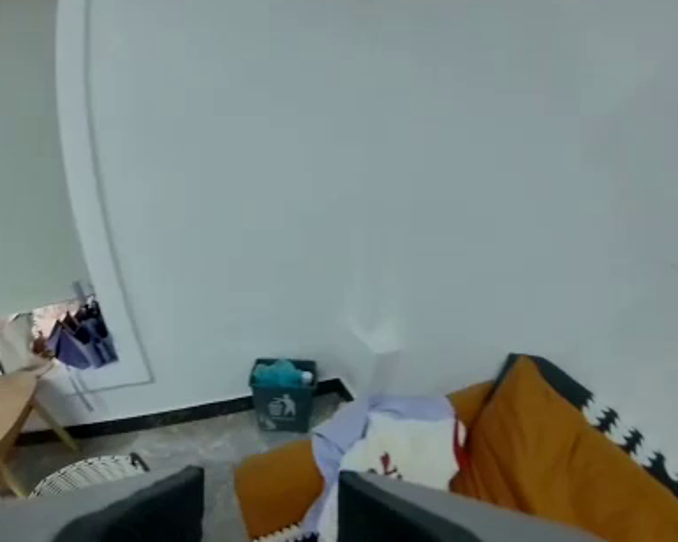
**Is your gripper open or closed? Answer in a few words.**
It is open.

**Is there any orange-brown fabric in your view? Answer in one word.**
Yes

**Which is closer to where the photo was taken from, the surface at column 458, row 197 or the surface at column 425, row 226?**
The surface at column 458, row 197

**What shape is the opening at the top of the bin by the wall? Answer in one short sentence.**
The bin's opening is roughly rectangular.

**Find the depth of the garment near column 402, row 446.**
About 40.8 cm

